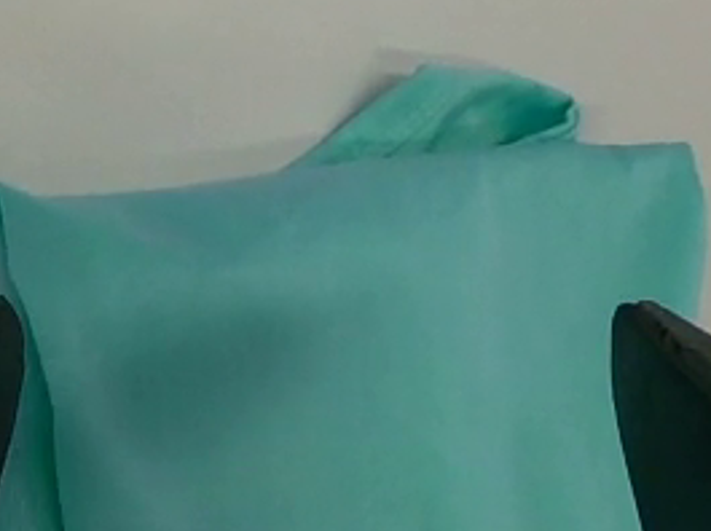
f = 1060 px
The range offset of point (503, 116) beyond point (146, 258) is 8.3 centimeters.
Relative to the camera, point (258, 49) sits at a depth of 25.9 centimeters.
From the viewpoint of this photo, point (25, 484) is 18.9 centimeters away.
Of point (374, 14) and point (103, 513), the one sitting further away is point (374, 14).
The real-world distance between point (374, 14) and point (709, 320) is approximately 19.7 centimeters.
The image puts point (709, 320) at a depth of 40.7 centimeters.
